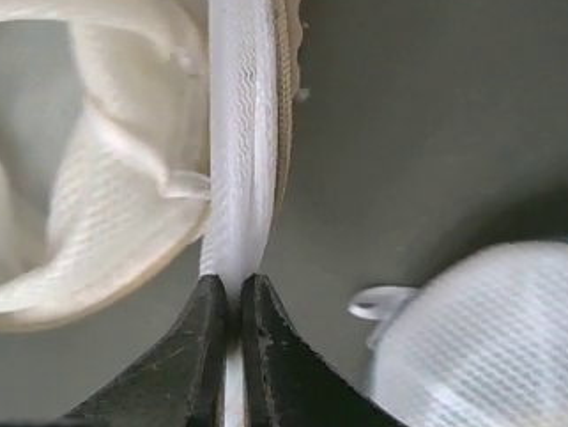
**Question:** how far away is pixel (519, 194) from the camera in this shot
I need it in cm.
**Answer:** 28.8 centimetres

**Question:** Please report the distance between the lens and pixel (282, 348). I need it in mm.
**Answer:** 102 millimetres

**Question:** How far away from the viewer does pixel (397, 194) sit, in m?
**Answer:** 0.297 metres

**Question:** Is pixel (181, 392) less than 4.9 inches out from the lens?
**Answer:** Yes

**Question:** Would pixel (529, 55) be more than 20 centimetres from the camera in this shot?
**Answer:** Yes

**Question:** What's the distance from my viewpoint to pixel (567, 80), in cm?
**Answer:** 27.4 centimetres

